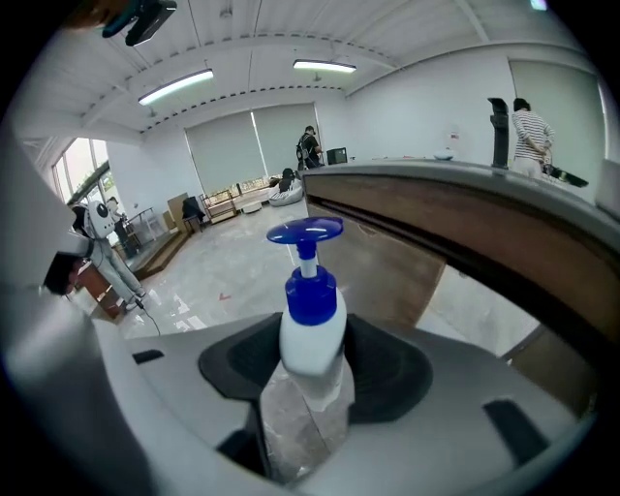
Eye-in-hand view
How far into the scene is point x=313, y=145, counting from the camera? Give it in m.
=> Roughly 2.790 metres from the viewpoint.
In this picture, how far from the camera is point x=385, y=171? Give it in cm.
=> Around 15.3 centimetres.
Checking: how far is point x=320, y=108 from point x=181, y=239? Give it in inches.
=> 190.5 inches or so.
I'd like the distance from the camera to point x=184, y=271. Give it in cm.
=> It's 154.4 centimetres away.
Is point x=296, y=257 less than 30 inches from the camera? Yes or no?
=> no
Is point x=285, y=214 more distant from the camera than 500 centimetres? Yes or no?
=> no
